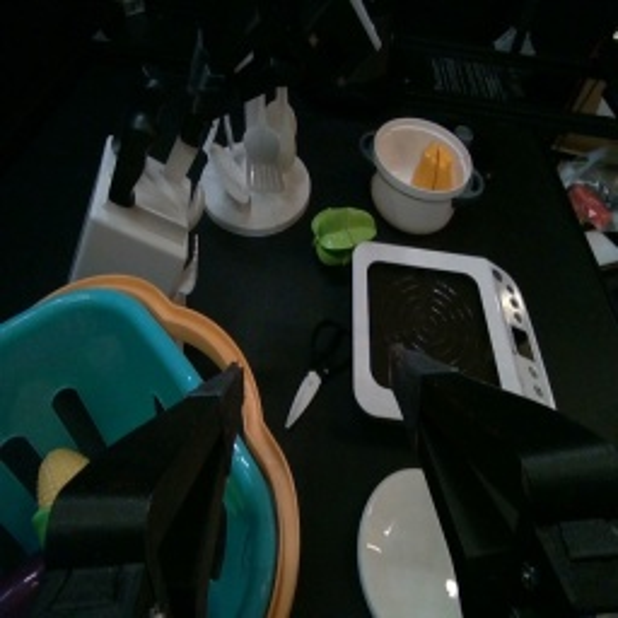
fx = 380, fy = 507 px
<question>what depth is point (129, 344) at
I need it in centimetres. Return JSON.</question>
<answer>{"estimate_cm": 25.5}</answer>
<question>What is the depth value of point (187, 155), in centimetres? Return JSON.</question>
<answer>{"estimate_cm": 30.0}</answer>
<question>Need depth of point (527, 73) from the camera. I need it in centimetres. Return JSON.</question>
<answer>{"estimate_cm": 72.2}</answer>
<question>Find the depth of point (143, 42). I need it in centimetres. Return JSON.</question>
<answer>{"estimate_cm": 70.2}</answer>
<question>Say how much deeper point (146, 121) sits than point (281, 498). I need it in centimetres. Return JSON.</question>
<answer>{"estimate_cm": 5.9}</answer>
